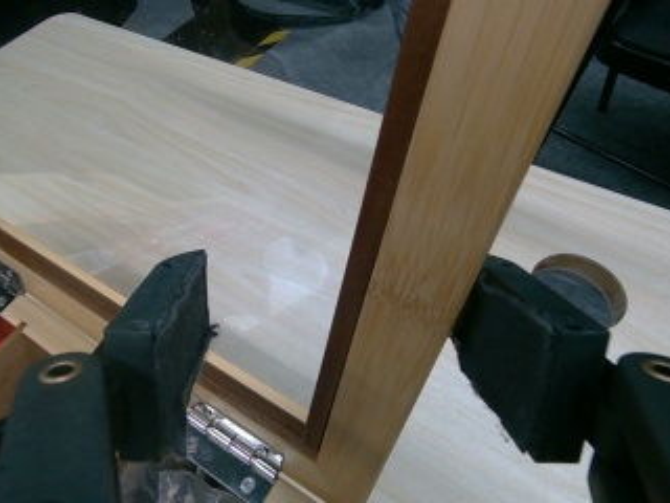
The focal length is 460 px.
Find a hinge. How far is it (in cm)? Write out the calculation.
Position in the image: (237, 457)
Edge pixels: (212, 475), (242, 430)
Apparent span = √((242 − 212)² + (475 − 430)²) = 54 px
Actual span ≈ 1.8 cm
Distance = focal length × actual span / apparent span = 460 × 1.8 / 54 = 15.3 cm
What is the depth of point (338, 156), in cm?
33.2
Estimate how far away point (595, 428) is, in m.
0.07
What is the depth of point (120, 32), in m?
0.45
